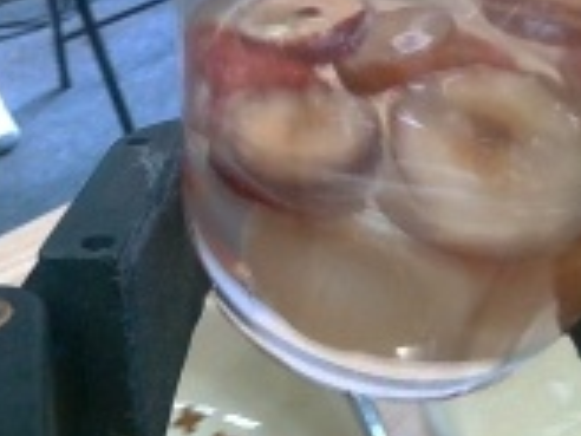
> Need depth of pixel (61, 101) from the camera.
About 64.1 in from the camera.
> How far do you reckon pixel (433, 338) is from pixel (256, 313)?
Just about 0.8 in.
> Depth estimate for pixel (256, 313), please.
About 3.6 in.
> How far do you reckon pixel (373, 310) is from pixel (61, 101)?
approx 64.6 in
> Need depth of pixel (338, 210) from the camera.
Somewhere near 3.1 in.
